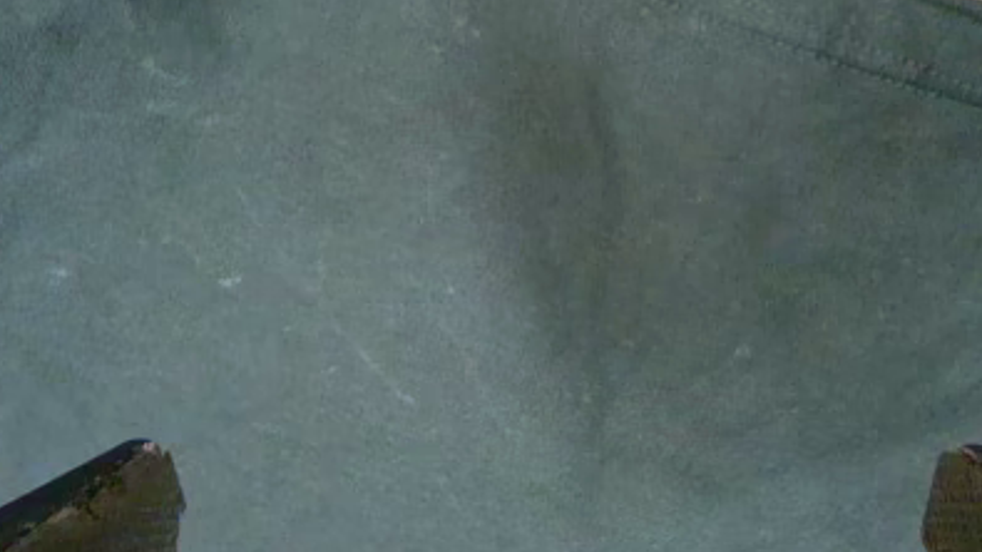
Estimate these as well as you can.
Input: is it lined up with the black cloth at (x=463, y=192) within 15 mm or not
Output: No.
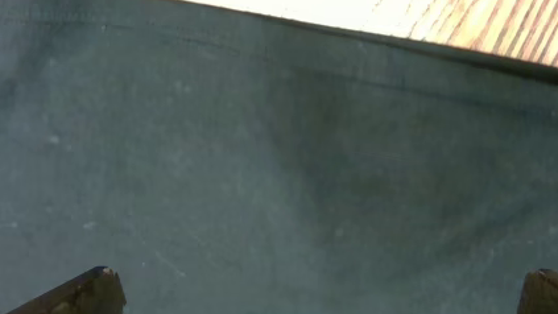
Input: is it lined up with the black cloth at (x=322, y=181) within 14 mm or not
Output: No.
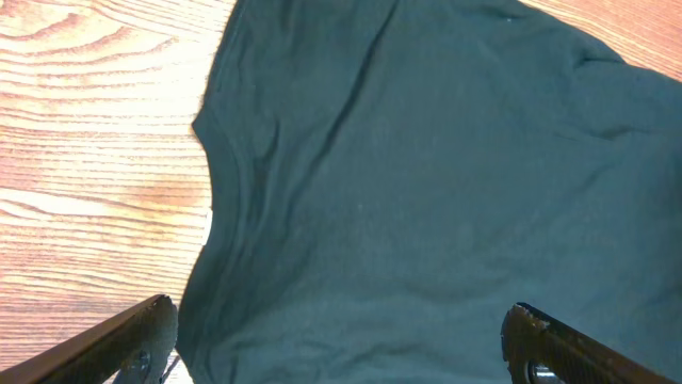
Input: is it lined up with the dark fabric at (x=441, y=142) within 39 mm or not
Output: No.
